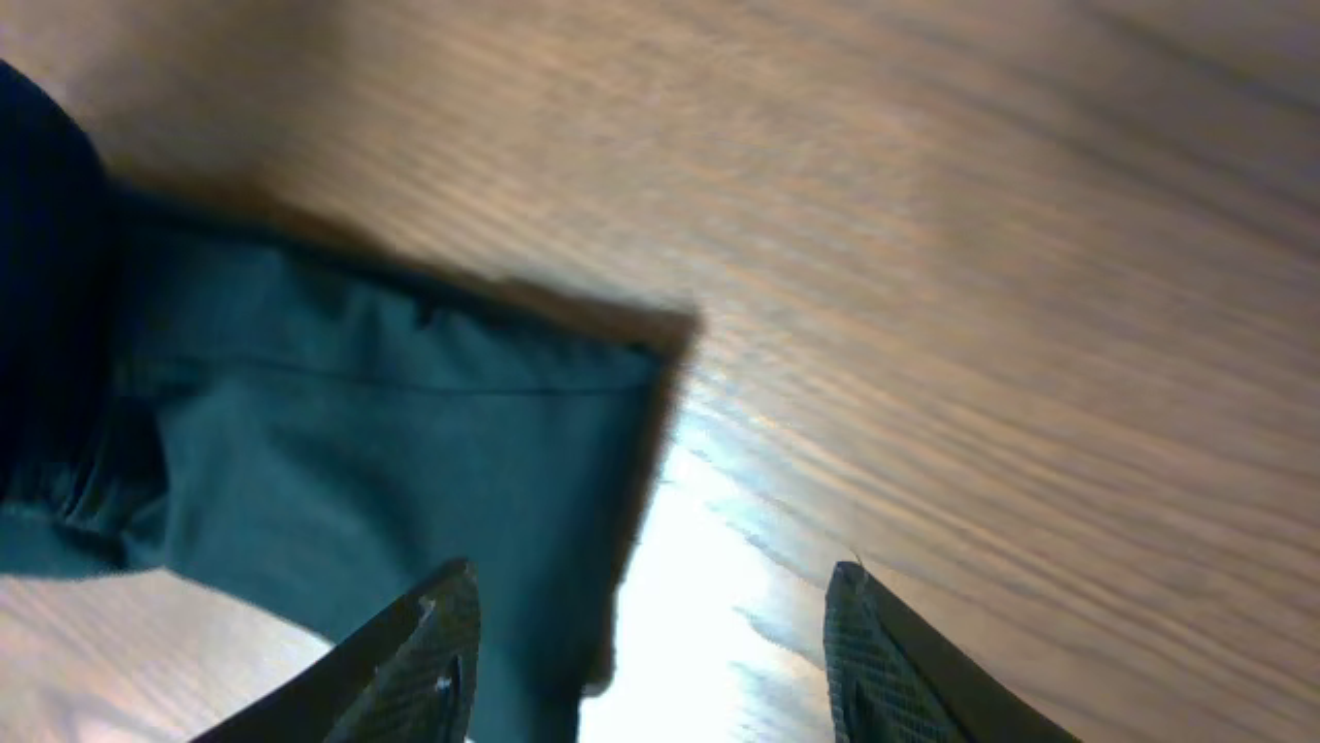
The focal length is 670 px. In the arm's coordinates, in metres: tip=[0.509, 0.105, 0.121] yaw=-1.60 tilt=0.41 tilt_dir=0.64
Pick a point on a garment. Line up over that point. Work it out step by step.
Garment: at (345, 426)
Spot straight below the gripper: (758, 434)
Offset right in the picture ≈ -0.152 m
Offset up in the picture ≈ -0.004 m
Picture right, in the arm's axes = (cos(yaw), sin(yaw)) = (cos(-1.60), sin(-1.60)) = (-0.029, -1.000)
Picture up, in the arm's axes = (-sin(yaw), cos(yaw)) = (1.000, -0.029)
Move = offset right × picture right + offset up × picture up = -0.152 × (-0.029, -1.000) + (-0.004) × (1.000, -0.029) = (0.000, 0.152) m
New position = tip + move = (0.509, 0.105) + (0.000, 0.152) = (0.509, 0.257) m
Distance to move = √(0.000² + 0.152²) = 0.152 m
Lined up to begin with (within 0.02 m)? 0.152 ≥ 0.02, so no
